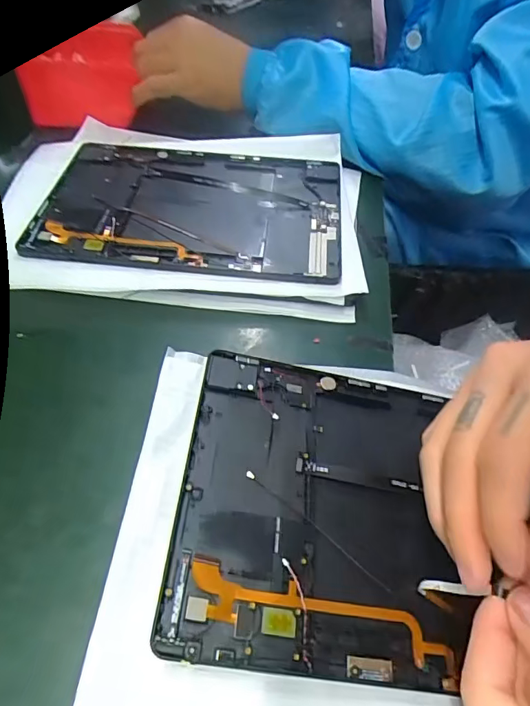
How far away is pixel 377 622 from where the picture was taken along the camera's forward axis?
0.22 metres

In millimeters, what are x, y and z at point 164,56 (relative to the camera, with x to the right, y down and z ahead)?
(-89, -264, 419)

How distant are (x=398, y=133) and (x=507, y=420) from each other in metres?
0.34

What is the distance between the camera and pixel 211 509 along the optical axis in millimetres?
228

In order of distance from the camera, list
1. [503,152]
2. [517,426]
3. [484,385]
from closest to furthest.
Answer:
[517,426] < [484,385] < [503,152]

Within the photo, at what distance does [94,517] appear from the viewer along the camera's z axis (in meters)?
0.24

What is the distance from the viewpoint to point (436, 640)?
0.22m

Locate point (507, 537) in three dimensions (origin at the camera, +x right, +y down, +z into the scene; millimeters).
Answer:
(92, 70, 178)

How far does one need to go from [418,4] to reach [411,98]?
22.0 cm

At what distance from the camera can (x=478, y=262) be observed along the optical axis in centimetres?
66.5

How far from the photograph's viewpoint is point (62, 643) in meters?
0.21

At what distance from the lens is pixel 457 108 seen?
0.41 metres

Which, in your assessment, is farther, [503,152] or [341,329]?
[503,152]

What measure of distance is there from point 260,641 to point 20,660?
0.354 feet

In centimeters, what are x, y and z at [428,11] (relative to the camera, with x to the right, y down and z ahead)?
(18.9, -39.5, 54.5)

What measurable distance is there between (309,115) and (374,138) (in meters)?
0.07

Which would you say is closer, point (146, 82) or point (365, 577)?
point (365, 577)

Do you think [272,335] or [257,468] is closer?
[257,468]

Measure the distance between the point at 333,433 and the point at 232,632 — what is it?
0.12 metres

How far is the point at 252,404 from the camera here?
267 millimetres

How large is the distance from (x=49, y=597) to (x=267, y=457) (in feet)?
0.40

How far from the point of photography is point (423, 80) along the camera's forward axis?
439 mm

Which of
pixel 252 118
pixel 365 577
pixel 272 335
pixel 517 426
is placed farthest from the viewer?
pixel 252 118
